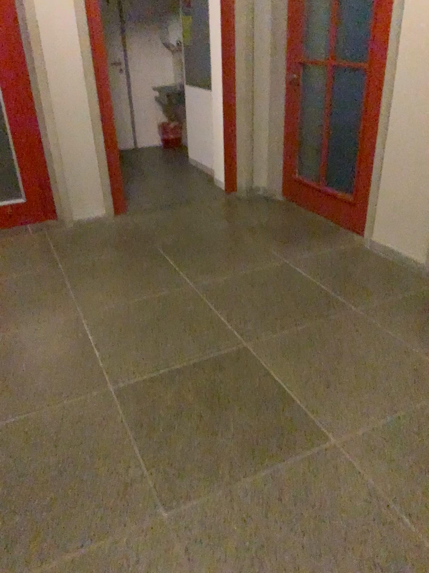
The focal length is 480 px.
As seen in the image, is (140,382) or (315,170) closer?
(140,382)

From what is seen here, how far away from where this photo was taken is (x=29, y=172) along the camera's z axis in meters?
3.71

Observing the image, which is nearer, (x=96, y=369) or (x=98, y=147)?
(x=96, y=369)

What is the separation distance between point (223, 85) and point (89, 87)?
1.17 meters

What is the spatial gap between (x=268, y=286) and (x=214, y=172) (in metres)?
2.02

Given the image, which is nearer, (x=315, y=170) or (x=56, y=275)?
(x=56, y=275)

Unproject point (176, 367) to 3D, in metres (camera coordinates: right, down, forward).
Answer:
(-0.17, 0.40, 2.20)

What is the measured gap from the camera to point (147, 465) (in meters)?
1.70

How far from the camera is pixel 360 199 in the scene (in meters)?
3.29

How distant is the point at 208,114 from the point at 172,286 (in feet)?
7.62

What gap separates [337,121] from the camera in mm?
3436

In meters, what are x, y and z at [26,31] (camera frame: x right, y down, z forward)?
(-1.25, -1.67, 3.19)

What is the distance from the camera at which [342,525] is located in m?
1.47

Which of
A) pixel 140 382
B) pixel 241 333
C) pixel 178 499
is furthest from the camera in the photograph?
pixel 241 333

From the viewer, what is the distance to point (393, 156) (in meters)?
2.88

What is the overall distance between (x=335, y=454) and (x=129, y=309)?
139 cm

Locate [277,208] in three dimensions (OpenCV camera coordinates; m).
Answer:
(0.54, -0.61, 4.02)

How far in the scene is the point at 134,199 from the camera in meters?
4.33

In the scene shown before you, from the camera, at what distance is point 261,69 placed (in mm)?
4000

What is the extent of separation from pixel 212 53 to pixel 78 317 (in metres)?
2.71

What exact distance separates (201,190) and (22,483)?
10.7ft

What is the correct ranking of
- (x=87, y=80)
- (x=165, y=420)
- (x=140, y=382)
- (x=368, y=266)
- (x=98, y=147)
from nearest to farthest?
(x=165, y=420) < (x=140, y=382) < (x=368, y=266) < (x=87, y=80) < (x=98, y=147)

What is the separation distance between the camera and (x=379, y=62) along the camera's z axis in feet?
9.57
